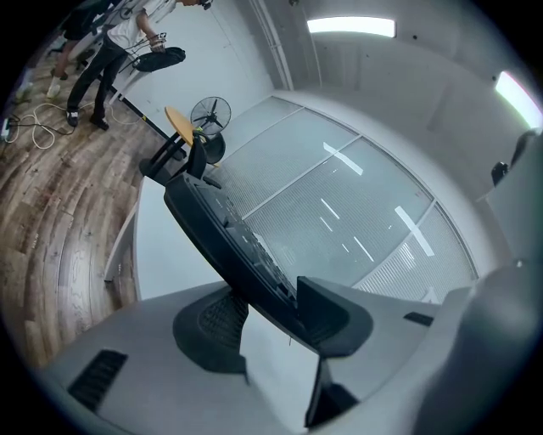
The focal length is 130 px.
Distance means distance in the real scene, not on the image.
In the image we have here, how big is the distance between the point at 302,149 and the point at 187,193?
1.554 metres

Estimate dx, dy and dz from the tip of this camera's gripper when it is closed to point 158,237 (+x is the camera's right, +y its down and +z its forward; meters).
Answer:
(-0.296, -0.002, 0.147)

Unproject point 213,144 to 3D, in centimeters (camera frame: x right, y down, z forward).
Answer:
(-38.4, -47.0, 71.8)

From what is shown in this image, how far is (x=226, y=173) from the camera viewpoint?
162.3 centimetres

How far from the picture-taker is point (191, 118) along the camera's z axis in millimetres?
1723

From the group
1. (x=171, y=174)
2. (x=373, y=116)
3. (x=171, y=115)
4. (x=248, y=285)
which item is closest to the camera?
(x=248, y=285)

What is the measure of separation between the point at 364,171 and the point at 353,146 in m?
0.350

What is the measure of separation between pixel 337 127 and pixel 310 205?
1.139 metres

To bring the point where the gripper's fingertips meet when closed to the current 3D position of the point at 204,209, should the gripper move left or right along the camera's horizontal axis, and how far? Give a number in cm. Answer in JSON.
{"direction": "left", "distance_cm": 4.8}

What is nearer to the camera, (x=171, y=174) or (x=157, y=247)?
(x=157, y=247)

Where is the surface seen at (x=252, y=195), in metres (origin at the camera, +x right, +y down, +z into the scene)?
(-0.222, -0.228, 1.360)

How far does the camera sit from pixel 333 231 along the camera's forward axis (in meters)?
0.997

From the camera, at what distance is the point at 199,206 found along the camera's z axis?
69 millimetres

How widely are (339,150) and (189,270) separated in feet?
5.180

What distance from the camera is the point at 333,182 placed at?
3.698ft

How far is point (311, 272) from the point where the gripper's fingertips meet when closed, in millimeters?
972

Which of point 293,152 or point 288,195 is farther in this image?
point 293,152

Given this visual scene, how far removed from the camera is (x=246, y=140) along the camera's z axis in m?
1.744

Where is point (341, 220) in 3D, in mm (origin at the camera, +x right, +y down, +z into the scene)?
(575, 30, 1003)

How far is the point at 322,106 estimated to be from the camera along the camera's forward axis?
1.509 meters

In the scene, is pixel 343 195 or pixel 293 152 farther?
pixel 293 152

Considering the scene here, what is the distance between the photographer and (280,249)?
1.090m

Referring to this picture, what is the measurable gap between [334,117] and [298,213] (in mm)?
1448

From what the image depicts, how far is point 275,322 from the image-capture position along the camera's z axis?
3.50 inches

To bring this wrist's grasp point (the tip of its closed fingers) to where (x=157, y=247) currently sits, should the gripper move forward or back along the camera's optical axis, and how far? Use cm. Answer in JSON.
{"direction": "forward", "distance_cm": 12.9}

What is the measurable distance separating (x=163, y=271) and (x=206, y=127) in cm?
257.1

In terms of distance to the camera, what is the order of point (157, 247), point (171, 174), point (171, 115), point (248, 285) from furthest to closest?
1. point (171, 174)
2. point (171, 115)
3. point (157, 247)
4. point (248, 285)
